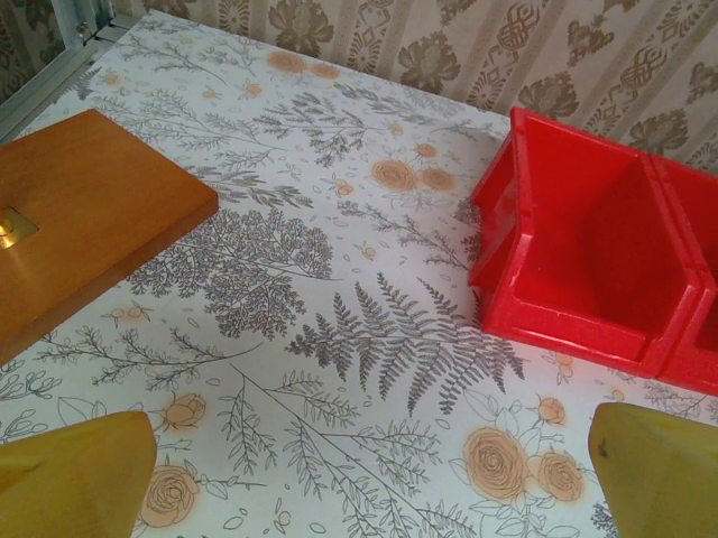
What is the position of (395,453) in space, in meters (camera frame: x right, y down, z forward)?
(0.018, 0.102, 0.241)

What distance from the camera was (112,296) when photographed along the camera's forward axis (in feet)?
0.83

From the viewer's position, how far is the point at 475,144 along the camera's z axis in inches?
17.47

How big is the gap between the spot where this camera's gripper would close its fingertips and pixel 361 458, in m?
0.16

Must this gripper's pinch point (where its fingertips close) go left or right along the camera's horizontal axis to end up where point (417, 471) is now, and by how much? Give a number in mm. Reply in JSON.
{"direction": "right", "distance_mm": 28}

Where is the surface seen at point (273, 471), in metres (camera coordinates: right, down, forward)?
(-0.045, 0.102, 0.220)

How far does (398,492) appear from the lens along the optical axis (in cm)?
22.9

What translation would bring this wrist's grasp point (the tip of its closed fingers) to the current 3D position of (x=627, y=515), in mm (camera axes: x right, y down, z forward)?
(49, 12, -11)

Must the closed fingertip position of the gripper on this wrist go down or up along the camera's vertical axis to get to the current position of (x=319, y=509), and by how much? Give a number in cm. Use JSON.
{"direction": "down", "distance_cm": 8.5}

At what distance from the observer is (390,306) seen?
11.74 inches

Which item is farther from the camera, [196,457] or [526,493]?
[526,493]

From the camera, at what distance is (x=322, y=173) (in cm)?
36.1

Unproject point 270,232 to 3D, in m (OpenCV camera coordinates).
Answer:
(-0.065, -0.026, 0.311)

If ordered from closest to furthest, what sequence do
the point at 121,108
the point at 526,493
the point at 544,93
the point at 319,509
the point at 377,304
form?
the point at 319,509 < the point at 526,493 < the point at 377,304 < the point at 121,108 < the point at 544,93

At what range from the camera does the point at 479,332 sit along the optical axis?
0.30 m

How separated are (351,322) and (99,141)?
0.702 feet

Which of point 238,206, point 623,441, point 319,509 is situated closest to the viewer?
point 623,441

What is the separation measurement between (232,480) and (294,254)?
14.7cm

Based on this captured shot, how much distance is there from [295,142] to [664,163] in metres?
0.30

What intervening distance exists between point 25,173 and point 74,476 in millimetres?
273

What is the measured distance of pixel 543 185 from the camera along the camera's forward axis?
0.38 meters

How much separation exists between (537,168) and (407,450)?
0.26 metres

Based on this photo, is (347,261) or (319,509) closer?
(319,509)

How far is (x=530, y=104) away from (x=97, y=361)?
487 millimetres

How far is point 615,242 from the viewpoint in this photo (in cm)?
34.3

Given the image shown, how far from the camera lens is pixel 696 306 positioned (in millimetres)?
267
